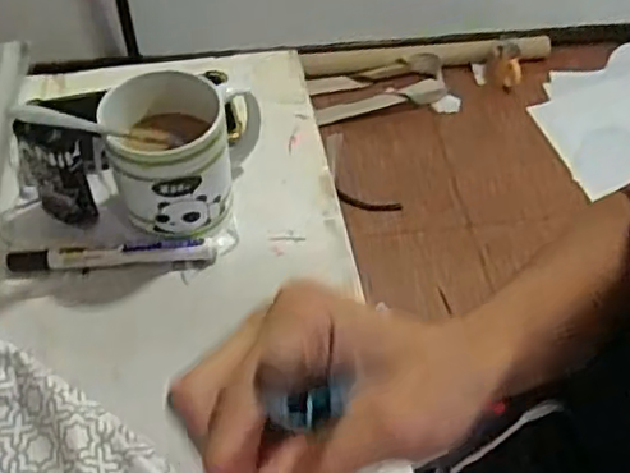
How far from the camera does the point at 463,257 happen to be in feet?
5.437

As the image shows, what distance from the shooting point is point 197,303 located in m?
0.528

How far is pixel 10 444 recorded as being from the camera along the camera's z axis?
461 millimetres

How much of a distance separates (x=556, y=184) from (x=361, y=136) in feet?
1.515

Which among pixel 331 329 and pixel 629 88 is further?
pixel 629 88

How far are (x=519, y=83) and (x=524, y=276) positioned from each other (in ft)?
5.544

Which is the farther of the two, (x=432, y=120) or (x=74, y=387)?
(x=432, y=120)

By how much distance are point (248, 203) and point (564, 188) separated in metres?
1.325

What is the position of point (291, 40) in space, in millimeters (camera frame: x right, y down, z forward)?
(-61, -518, 2061)

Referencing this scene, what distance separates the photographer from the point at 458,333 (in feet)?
0.998

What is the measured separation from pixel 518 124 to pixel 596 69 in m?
0.334

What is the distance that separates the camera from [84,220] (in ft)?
1.830

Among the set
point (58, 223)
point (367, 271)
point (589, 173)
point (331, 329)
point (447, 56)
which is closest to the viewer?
point (331, 329)

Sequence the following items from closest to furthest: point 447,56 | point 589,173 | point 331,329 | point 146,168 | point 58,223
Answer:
point 331,329 < point 146,168 < point 58,223 < point 589,173 < point 447,56

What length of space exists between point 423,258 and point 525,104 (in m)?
0.547

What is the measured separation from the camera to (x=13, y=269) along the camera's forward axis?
1.763ft

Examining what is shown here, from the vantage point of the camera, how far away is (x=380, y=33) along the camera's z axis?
6.597 feet

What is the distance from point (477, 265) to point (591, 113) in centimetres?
55.4

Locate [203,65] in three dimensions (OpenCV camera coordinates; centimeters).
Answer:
(-9.4, -14.4, 65.7)

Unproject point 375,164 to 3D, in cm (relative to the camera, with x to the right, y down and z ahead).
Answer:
(13.9, -16.7, 180.3)

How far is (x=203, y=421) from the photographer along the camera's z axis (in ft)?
0.786

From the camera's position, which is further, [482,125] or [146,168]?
[482,125]

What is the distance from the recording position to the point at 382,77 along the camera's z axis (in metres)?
1.959
